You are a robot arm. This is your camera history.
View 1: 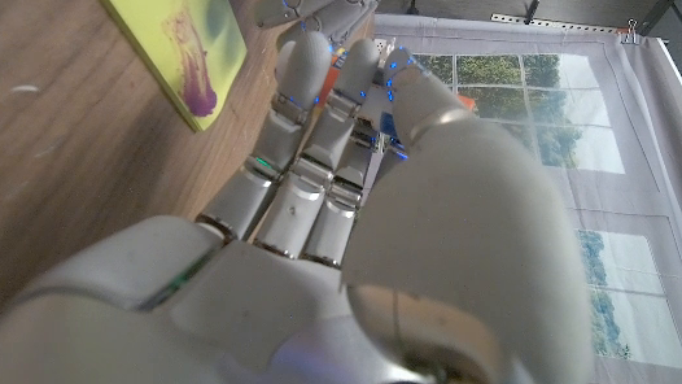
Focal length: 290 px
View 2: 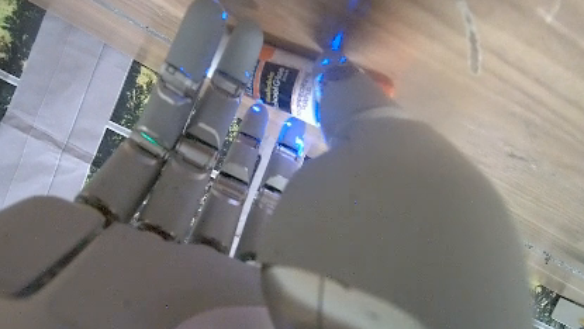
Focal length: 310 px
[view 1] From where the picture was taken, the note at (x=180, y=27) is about 0.169 m away.
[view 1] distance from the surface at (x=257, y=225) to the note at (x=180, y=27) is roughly 0.132 m
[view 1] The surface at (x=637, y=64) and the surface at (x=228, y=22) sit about 1.165 m from each other.
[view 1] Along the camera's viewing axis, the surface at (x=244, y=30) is 0.236 m out.
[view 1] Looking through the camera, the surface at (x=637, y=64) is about 0.809 m away.
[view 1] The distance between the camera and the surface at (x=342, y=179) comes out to 0.122 m.
